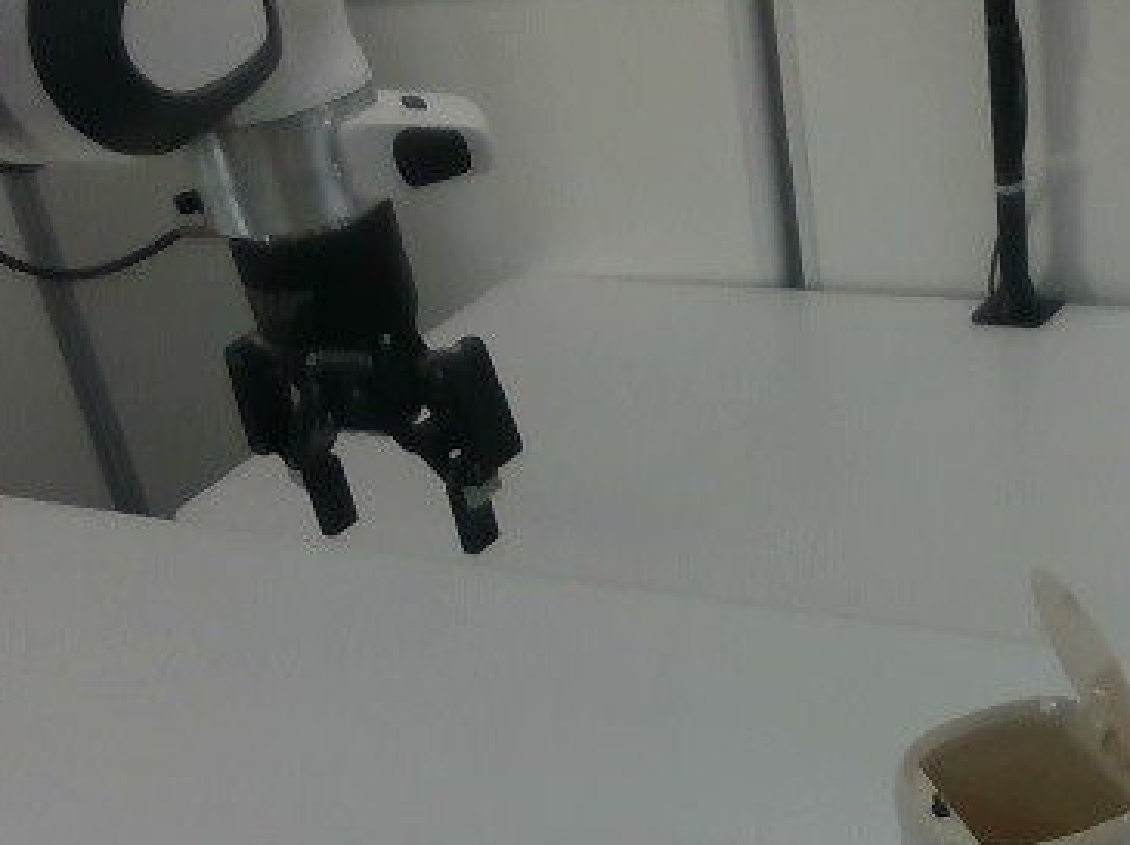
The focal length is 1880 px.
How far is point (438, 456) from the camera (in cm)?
87.4
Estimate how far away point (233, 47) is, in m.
0.726
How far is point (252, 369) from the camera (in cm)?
90.6
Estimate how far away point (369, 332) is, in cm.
84.4
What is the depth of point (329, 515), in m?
0.945
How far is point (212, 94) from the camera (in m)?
0.724
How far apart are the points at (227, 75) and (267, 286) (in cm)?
12.1
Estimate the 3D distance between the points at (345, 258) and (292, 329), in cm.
4.2
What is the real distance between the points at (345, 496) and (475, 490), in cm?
10.2
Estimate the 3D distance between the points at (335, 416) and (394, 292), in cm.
7.8
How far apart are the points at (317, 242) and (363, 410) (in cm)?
7.8
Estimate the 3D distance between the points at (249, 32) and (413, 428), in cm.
19.6
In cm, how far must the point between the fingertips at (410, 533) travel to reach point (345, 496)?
4.6
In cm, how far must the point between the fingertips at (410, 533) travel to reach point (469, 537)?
5.1
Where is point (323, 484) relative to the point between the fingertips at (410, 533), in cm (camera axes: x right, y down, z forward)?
-4.4, -2.5, 0.5
